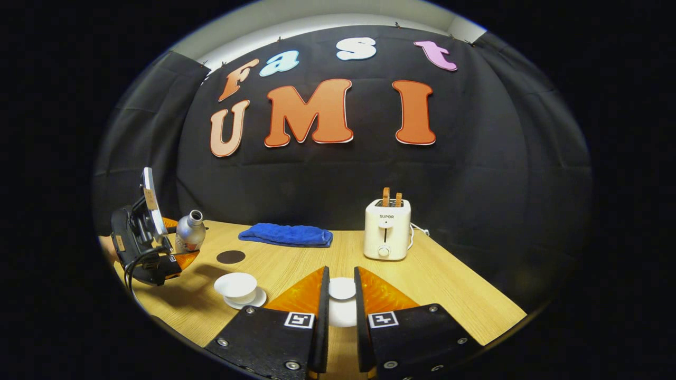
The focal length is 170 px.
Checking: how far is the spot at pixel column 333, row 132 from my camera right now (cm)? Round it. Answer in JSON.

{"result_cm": 60}

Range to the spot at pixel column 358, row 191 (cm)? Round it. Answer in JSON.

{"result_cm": 65}

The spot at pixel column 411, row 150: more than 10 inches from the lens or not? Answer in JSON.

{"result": true}

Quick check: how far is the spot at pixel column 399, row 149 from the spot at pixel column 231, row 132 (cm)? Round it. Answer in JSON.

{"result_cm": 81}

